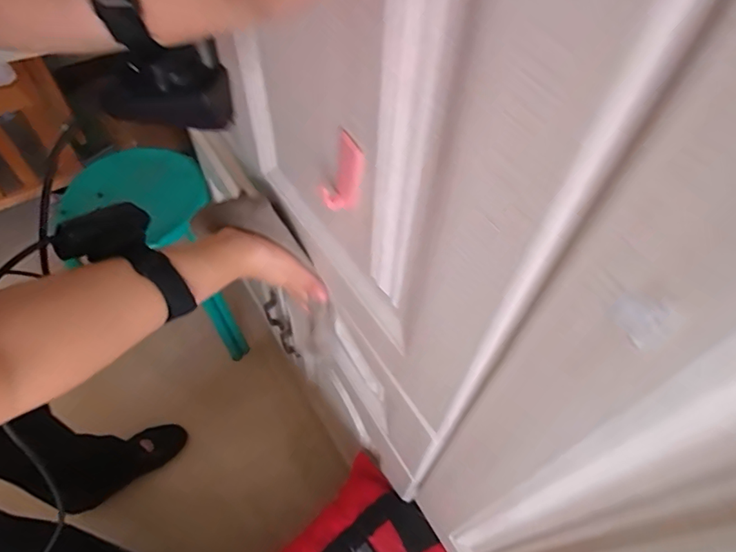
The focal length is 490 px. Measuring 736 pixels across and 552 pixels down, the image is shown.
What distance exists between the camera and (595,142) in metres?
0.151

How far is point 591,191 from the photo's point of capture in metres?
0.162

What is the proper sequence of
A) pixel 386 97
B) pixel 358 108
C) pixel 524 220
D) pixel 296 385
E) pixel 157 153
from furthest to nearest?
pixel 296 385
pixel 157 153
pixel 358 108
pixel 386 97
pixel 524 220

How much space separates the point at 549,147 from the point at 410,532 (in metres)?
0.603

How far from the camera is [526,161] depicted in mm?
181

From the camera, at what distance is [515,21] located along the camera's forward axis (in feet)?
0.509

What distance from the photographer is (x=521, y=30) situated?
155 millimetres

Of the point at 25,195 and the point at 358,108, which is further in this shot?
the point at 25,195

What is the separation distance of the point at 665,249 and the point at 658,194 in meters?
0.018

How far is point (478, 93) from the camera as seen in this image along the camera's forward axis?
7.29 inches

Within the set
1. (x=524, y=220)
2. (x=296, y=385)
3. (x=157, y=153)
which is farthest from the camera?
(x=296, y=385)

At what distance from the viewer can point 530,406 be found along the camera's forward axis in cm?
26.3

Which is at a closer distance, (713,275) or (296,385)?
(713,275)

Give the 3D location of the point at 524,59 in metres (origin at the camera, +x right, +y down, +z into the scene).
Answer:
(0.051, -0.071, 0.160)

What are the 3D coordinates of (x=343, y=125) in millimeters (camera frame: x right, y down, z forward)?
(-15, -91, 297)

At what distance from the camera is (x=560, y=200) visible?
175 millimetres

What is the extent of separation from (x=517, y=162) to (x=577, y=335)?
7.4 cm

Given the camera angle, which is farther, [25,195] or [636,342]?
[25,195]

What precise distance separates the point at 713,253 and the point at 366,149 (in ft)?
0.640

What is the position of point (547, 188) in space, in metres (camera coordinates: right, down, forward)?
(0.065, -0.032, 0.178)

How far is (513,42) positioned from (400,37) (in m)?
0.070

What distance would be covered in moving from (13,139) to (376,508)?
1.101 m

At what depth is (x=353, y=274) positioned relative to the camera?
1.398 ft
